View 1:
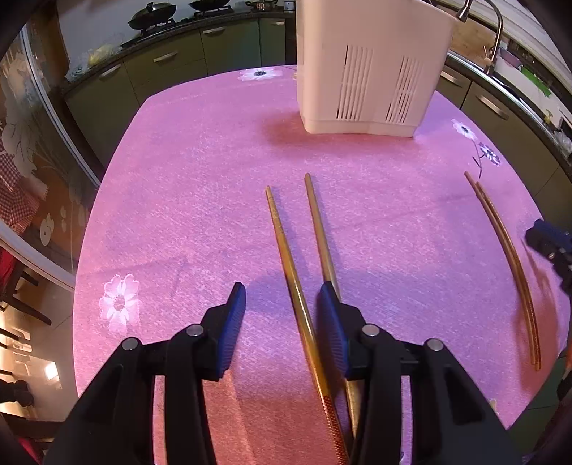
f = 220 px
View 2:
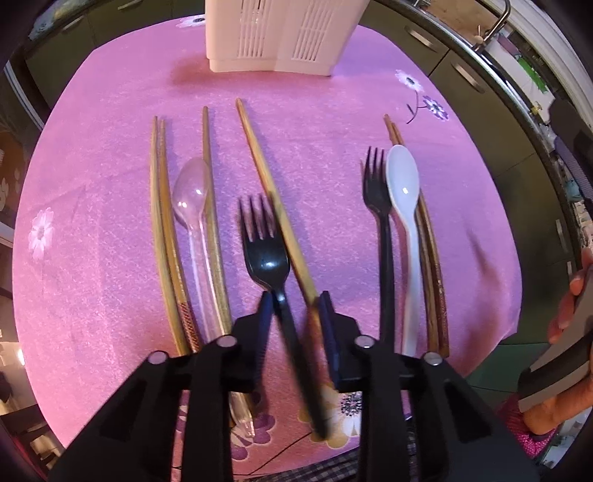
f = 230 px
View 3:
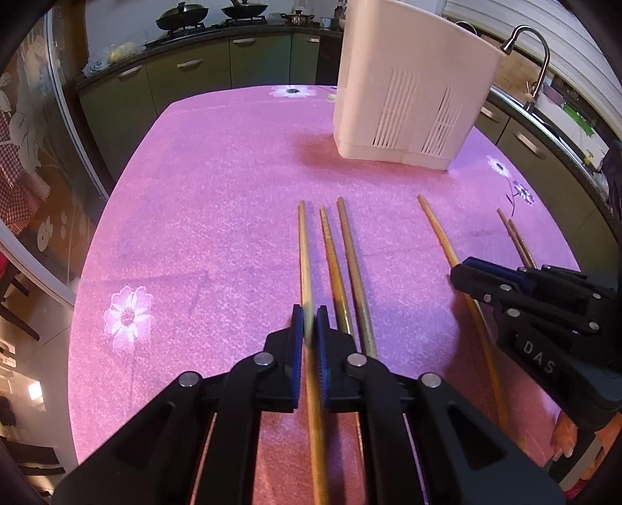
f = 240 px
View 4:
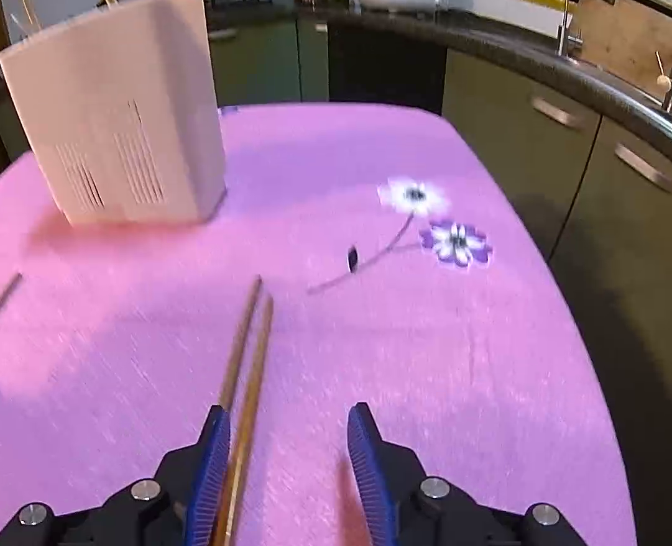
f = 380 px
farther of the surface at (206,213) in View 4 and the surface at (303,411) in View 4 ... surface at (206,213) in View 4
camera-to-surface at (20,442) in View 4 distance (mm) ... 124
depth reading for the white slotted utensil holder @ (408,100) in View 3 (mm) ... 157
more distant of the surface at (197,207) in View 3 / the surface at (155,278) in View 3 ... surface at (197,207) in View 3
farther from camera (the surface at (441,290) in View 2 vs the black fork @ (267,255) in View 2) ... surface at (441,290) in View 2
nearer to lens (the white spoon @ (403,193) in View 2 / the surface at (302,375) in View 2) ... surface at (302,375) in View 2
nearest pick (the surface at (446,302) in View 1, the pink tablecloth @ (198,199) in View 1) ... surface at (446,302) in View 1
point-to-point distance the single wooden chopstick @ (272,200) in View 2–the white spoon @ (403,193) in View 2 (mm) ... 101
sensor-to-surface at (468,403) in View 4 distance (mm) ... 158
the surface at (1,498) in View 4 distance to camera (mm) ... 101
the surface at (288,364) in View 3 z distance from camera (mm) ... 78
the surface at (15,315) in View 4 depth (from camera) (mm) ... 184
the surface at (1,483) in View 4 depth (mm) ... 107
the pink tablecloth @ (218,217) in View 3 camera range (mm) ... 163
